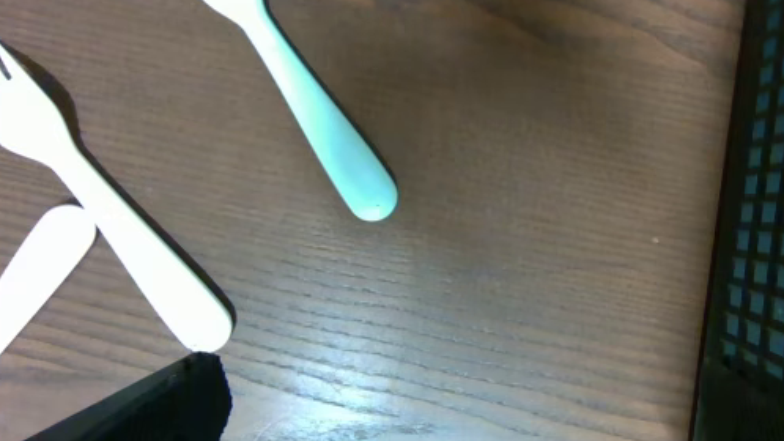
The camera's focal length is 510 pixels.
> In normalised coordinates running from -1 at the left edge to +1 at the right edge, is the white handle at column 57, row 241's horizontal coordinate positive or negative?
negative
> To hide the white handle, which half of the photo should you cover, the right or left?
left
